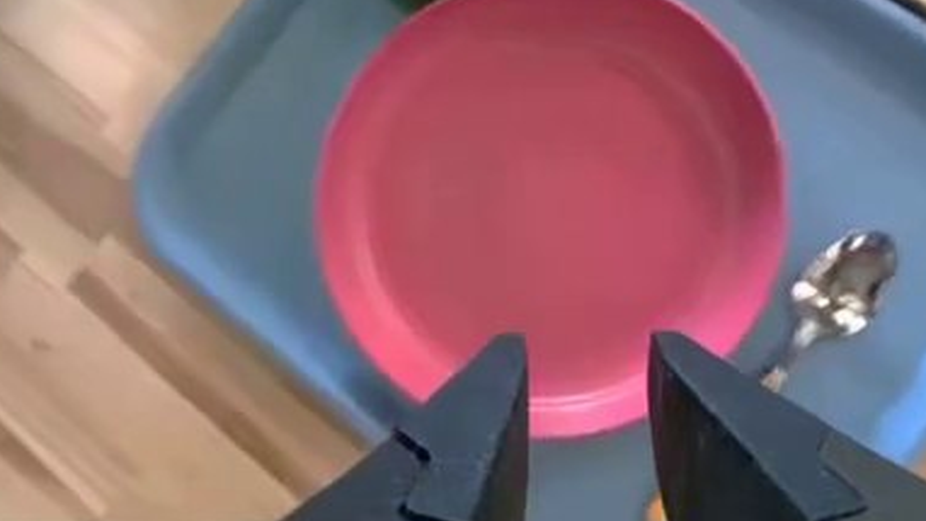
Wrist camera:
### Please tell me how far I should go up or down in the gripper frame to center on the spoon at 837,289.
Down: 0.115 m

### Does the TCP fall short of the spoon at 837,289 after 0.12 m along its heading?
Yep

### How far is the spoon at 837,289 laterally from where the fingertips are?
Right: 0.153 m

